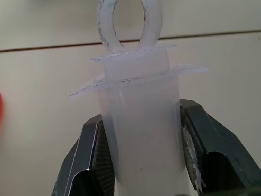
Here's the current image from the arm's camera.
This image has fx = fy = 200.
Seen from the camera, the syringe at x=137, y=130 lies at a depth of 78 millimeters.
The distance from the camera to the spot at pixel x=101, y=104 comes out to 78 millimeters.
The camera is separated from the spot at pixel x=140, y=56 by 74 millimeters.
